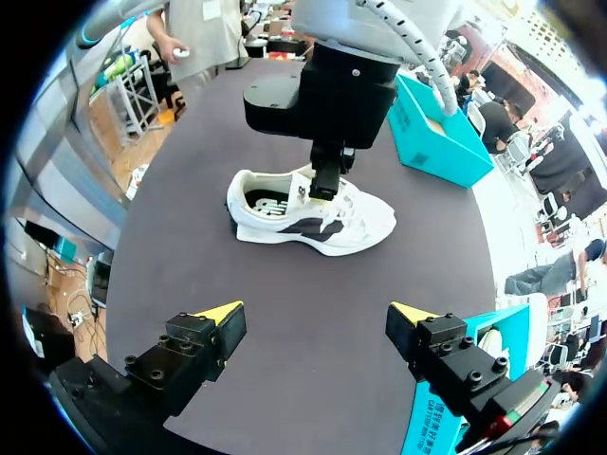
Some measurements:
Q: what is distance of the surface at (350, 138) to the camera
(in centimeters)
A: 14.3 centimeters
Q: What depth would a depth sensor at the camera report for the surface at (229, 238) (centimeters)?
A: 32.3 centimeters
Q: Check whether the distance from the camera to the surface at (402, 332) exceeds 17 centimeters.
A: nope
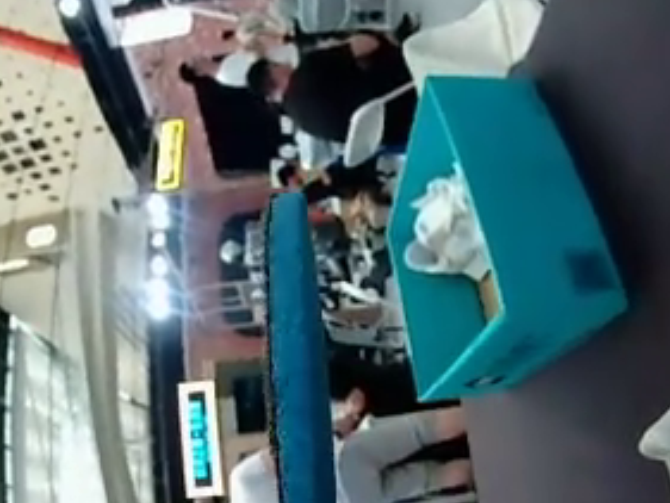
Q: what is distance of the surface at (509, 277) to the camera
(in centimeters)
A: 42.4 centimeters
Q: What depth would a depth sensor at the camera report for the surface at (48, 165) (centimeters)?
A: 640.7 centimeters
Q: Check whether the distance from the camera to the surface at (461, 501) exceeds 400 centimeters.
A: nope
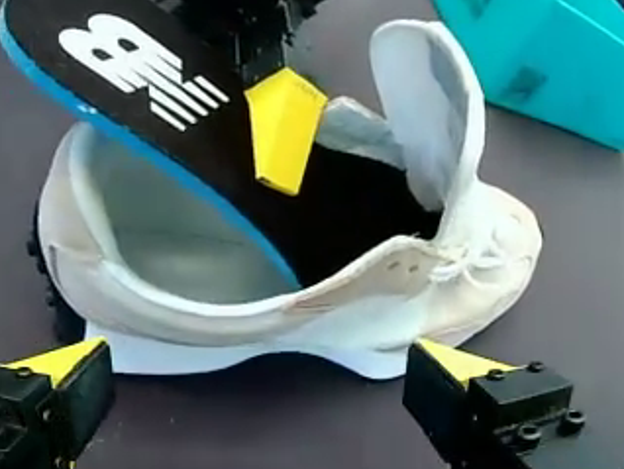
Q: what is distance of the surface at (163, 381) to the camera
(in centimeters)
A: 19.2 centimeters
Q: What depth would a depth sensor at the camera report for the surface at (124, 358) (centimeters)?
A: 17.4 centimeters
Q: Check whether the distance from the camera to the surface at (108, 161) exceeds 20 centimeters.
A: nope
